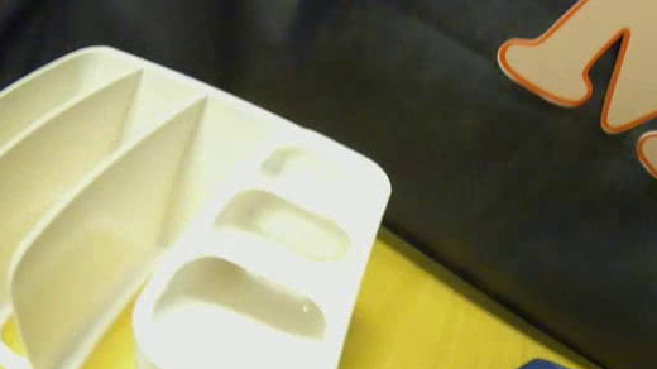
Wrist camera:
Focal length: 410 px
quick check: pixel (315, 215) or pixel (576, 288) closer to cam? Reply in plain English.
Of pixel (315, 215) and pixel (576, 288), nearest the camera position is pixel (315, 215).
What depth does the camera see pixel (463, 326) at? Reply in plain English.
In this image, the depth of pixel (463, 326) is roughly 19.4 inches.
Can you tell how far pixel (653, 32) is from the camera? Reply in plain English.
From the lens, pixel (653, 32) is about 11.9 inches away.
ok so pixel (567, 82) and pixel (565, 341), which one is further away from the camera in this shot
Reply in plain English.
Of pixel (567, 82) and pixel (565, 341), the more remote from the camera is pixel (565, 341).
how far away is pixel (526, 138) from the camera in this shot
Reply in plain English.
The image puts pixel (526, 138) at a depth of 16.5 inches.
